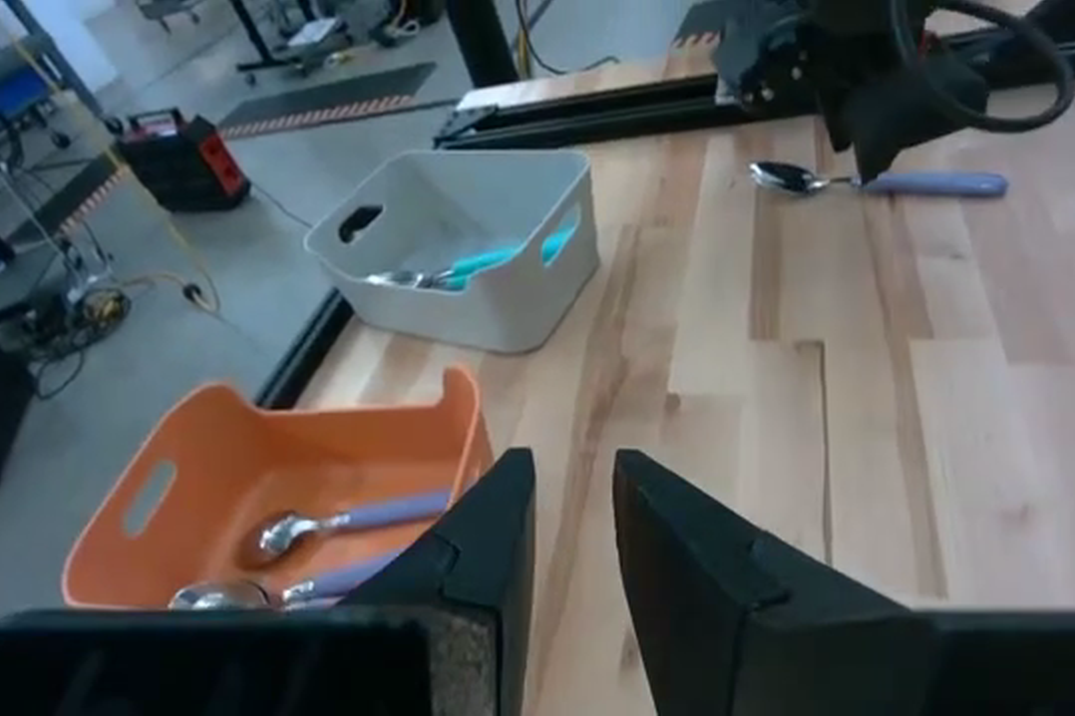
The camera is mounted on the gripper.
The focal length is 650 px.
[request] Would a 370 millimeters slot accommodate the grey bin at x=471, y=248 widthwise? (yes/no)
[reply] yes
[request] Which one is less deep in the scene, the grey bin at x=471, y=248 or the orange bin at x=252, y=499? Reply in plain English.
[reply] Closer: the orange bin
